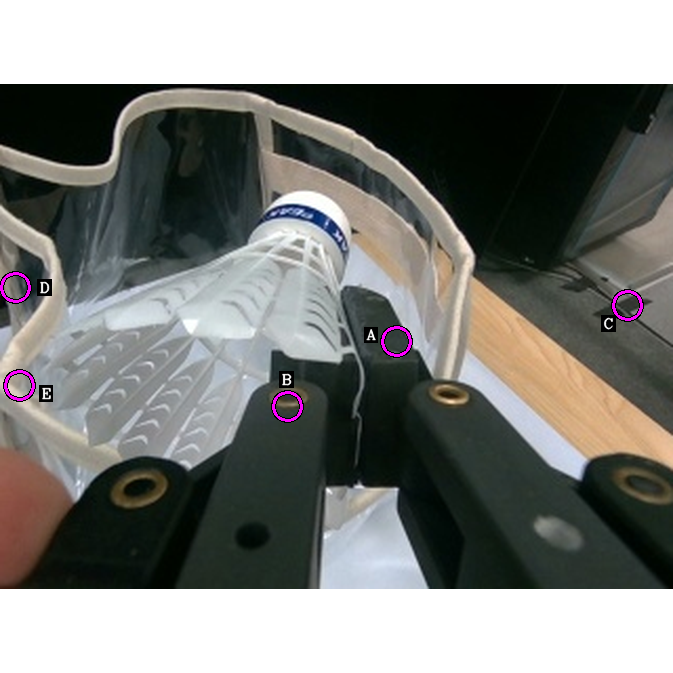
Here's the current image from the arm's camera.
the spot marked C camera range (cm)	154.6
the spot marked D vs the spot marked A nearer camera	spot marked A
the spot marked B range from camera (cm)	7.4
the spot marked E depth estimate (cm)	11.1
